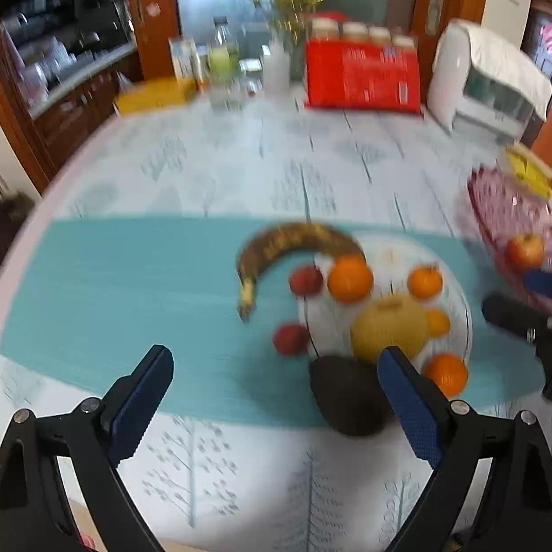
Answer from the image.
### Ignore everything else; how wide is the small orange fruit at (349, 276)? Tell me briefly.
Close to 4.4 cm.

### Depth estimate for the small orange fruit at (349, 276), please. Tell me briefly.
Maybe 24.8 cm.

